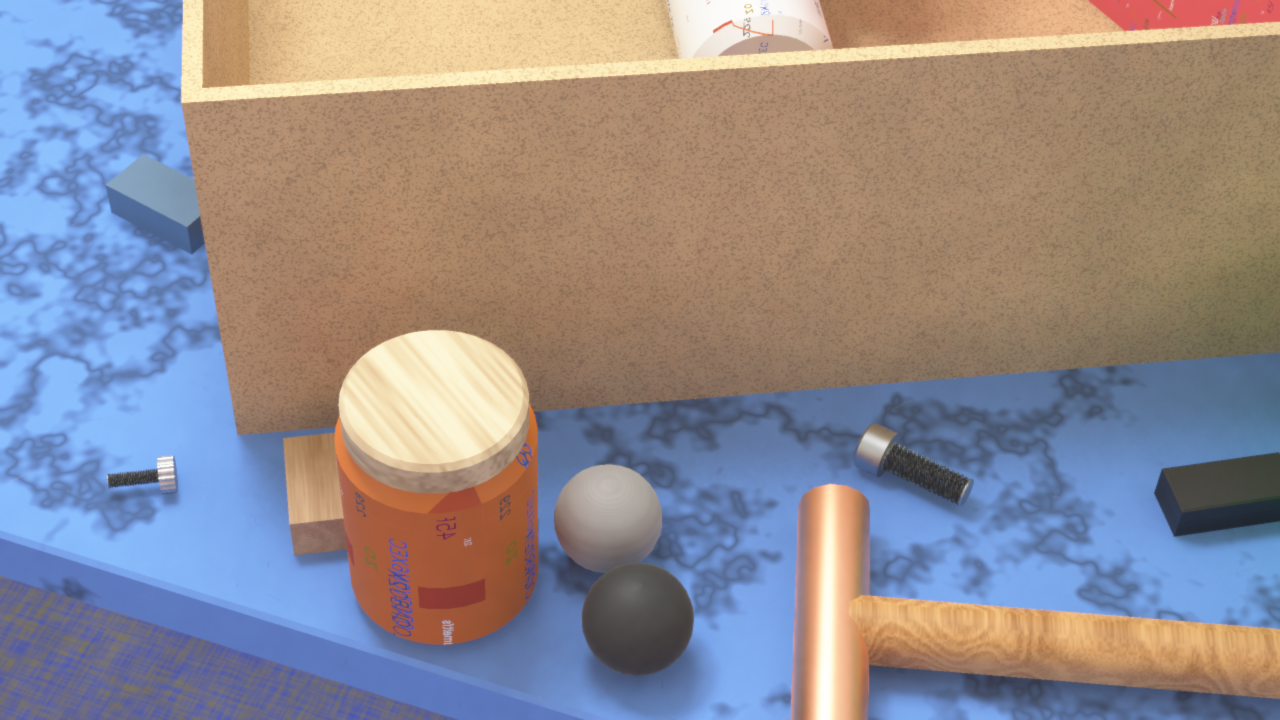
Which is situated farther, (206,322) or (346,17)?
(346,17)

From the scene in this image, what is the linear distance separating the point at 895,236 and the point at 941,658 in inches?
6.25

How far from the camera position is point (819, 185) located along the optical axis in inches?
30.55

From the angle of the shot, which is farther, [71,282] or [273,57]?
[273,57]

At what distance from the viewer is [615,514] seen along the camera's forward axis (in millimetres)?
768

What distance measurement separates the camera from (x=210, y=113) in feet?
2.343

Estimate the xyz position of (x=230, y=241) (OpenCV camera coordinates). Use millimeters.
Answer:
(-145, -42, 758)

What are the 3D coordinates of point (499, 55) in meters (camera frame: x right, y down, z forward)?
(-0.065, -0.141, 0.990)

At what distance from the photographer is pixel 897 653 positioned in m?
0.754

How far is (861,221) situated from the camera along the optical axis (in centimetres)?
79.3

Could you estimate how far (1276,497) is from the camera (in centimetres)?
80.8

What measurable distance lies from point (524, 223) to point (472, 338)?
0.188 ft

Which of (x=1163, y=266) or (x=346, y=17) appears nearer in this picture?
(x=1163, y=266)

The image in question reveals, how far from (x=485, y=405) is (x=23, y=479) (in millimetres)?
212

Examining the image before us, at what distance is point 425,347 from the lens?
73.2 cm

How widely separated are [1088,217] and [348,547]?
0.990 ft

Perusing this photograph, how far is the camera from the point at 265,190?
0.743m
